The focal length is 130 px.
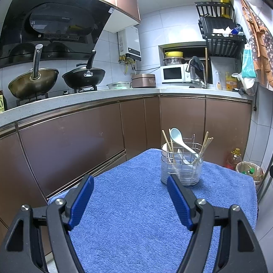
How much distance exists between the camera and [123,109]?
2.585 ft

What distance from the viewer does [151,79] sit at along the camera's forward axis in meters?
1.507

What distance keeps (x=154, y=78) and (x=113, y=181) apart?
4.725 feet

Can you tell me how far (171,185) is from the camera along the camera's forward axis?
0.342 ft

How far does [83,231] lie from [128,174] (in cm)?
29.8

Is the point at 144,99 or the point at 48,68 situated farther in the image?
the point at 144,99

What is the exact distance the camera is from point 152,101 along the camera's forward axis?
110.3 cm

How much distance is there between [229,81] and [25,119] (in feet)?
5.864

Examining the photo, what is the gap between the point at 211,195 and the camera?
1.137ft

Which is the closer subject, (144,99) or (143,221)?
(143,221)

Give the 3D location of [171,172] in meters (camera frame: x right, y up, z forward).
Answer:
(0.117, -0.120, 0.412)

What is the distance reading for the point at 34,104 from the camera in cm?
33.8

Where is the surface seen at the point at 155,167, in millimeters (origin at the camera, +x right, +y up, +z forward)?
(83, -134, 549)

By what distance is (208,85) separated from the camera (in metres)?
1.360

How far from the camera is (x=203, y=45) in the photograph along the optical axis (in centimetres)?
127.8

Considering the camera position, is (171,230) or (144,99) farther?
(144,99)

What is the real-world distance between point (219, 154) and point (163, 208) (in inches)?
39.81
